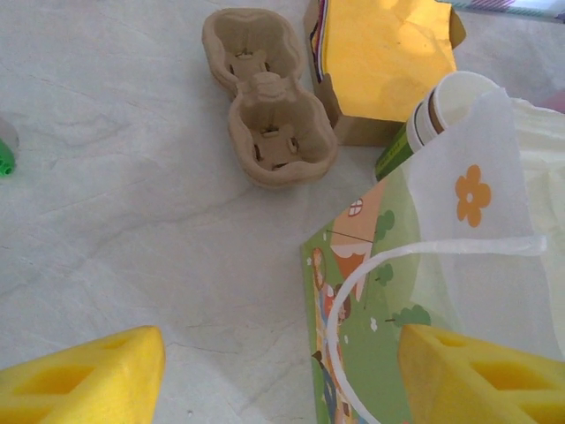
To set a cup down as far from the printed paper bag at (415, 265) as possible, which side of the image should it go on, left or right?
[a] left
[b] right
[a] left
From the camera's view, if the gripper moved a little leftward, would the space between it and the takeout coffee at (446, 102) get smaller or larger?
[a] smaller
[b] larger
[b] larger
